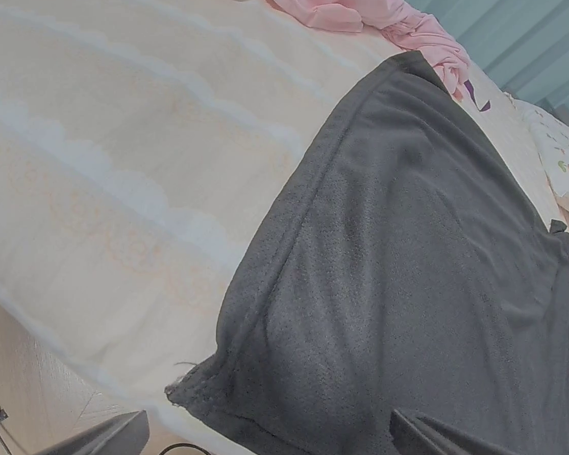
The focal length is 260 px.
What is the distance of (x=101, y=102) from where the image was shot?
0.111 meters

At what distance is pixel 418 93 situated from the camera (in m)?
0.253

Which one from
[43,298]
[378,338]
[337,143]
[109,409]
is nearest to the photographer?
[43,298]

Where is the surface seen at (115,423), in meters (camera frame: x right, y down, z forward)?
(-0.056, 0.062, 0.061)

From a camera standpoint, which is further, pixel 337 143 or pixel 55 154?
pixel 337 143

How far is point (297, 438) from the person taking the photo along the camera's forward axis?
0.269 feet

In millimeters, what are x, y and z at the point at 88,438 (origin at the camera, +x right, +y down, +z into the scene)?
(-58, 59, 49)

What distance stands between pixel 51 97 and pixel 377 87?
0.239 metres

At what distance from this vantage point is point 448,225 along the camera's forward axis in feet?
0.585

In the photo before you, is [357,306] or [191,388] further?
[357,306]

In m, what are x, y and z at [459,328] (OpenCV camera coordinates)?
(0.109, 0.056, 0.138)

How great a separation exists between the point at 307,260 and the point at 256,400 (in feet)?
0.198

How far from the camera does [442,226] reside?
174 mm

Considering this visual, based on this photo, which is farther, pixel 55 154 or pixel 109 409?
pixel 109 409

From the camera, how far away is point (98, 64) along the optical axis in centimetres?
12.3

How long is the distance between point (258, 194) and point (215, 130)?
42 mm

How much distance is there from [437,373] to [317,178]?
12.1 cm

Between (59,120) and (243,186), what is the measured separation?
0.093m

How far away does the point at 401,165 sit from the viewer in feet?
0.586

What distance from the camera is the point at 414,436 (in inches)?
2.43

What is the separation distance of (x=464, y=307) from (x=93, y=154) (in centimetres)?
21.9

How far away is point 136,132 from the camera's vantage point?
0.111 meters

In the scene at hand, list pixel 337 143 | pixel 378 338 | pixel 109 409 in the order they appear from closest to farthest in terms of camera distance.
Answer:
pixel 378 338 → pixel 337 143 → pixel 109 409
